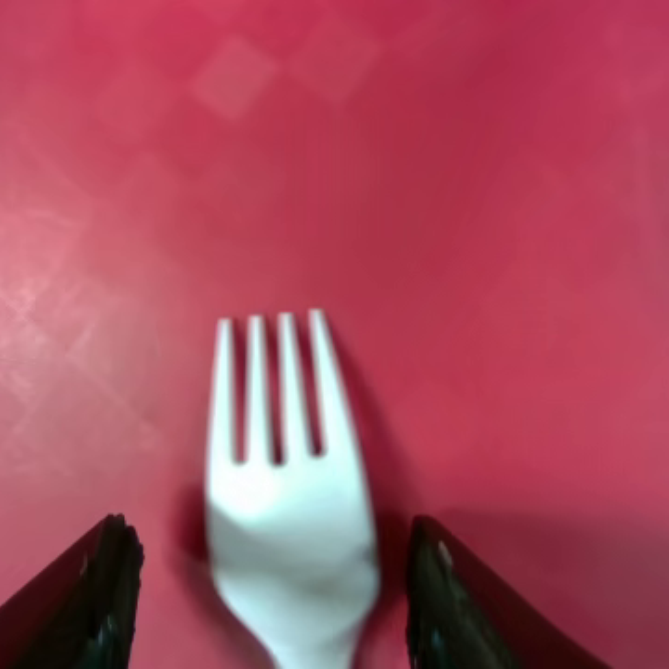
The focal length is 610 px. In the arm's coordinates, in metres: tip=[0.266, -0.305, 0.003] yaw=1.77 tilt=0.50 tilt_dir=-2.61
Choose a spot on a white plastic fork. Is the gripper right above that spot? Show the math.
White plastic fork: pixel (290, 524)
Going straight down, the gripper lands at: (267, 549)
Gap right in the picture ≈ 0.004 m
Gap up in the picture ≈ 0.004 m
Picture right, in the arm's axes = (cos(yaw), sin(yaw)) = (cos(1.77), sin(1.77)) = (-0.198, 0.980)
Picture up, in the arm's axes = (-sin(yaw), cos(yaw)) = (-0.980, -0.198)
Move = gap right × picture right + gap up × picture up = 0.004 × (-0.198, 0.980) + 0.004 × (-0.980, -0.198) = (-0.005, 0.003) m
New position = tip + move = (0.266, -0.305) + (-0.005, 0.003) = (0.261, -0.302) m
Distance to move = √((-0.005)² + 0.003²) = 0.006 m
Lined up (within 0.02 m)? 0.006 < 0.02, so yes
